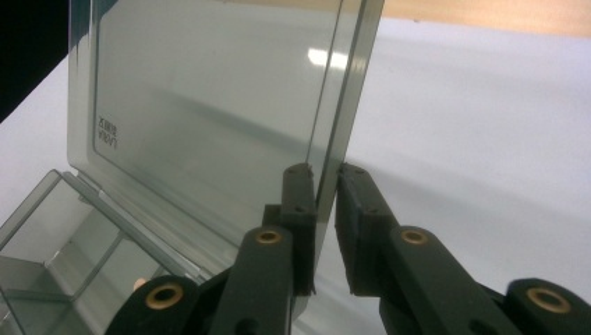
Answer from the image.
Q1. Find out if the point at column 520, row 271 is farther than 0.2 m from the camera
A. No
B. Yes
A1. A.

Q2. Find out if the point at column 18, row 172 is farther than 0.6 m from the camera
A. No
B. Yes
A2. A.

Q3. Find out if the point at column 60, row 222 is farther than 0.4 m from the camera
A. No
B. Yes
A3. A.

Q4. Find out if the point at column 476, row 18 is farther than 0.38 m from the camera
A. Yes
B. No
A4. B.

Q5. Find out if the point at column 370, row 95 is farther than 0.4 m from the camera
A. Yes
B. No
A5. B.

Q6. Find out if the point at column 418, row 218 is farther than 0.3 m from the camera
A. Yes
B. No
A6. B.

